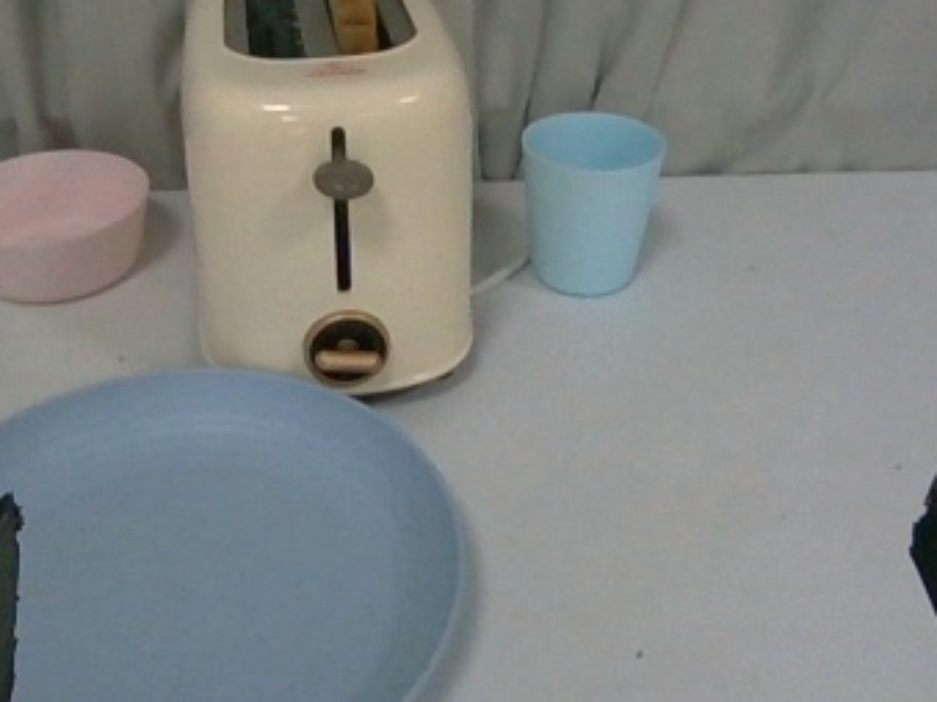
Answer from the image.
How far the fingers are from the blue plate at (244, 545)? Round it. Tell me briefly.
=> Close to 14 inches.
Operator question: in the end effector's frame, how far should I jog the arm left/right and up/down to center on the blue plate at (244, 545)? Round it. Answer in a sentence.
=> Go 2 inches left and 10 inches down.
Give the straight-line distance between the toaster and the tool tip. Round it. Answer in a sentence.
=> The toaster is 14 inches away.
